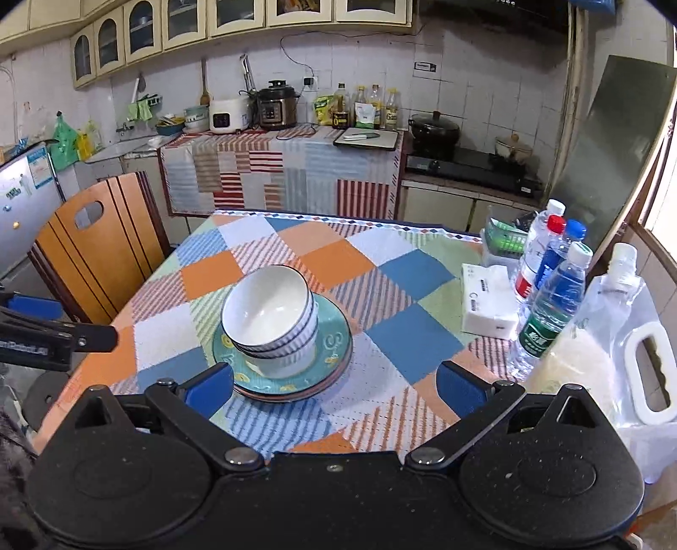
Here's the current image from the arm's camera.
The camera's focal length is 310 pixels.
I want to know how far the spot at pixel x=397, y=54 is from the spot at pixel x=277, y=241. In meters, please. Straight line: 1.359 m.
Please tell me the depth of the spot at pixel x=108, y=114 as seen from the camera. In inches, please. About 67.7 in.
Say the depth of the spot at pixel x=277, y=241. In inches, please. It's 28.1 in away.
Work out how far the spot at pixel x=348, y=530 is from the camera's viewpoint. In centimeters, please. 3.9 cm or so.
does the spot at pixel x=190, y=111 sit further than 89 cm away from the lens Yes
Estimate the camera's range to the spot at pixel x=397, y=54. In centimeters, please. The camera is 129.2 cm from the spot at pixel x=397, y=54.
